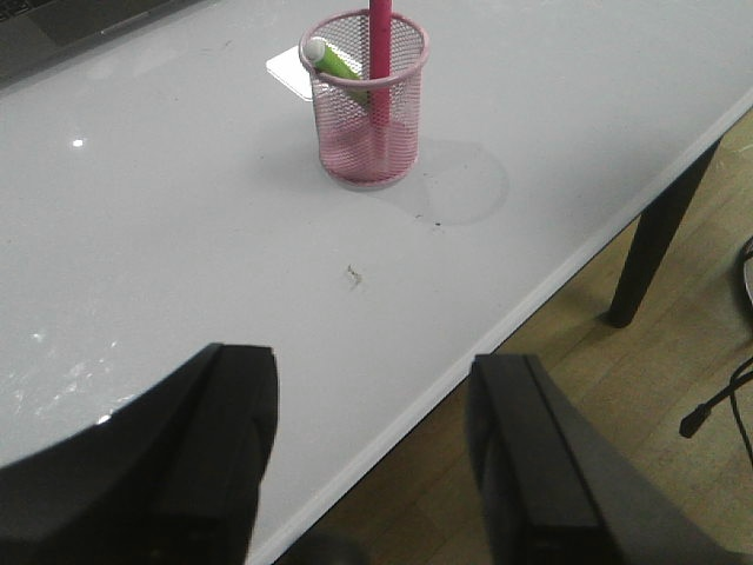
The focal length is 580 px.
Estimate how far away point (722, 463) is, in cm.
101.2
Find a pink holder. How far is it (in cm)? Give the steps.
Position in the image: (367, 118)
Edge pixels: (313, 97), (419, 97)
Size in pixels = 419 - 313 = 106 px
Physical size ≈ 7.5 cm
Depth = focal length * physical size / size in pixels = 580 * 7.5 / 106 = 41.0 cm
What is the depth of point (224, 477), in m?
0.081
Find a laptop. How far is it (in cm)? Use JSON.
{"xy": [40, 30], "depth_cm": 57.7}
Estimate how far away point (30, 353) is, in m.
0.369
